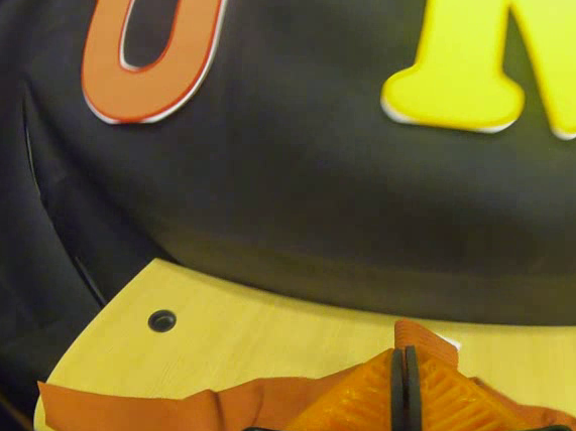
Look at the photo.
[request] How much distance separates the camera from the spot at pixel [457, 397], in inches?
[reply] 3 in
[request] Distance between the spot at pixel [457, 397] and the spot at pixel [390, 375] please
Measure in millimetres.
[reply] 28 mm
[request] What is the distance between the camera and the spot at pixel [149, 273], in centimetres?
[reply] 64 cm
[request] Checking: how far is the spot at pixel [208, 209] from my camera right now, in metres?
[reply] 0.43 m
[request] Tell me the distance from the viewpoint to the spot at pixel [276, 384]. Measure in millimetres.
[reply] 386 mm
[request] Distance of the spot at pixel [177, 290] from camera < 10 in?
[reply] no
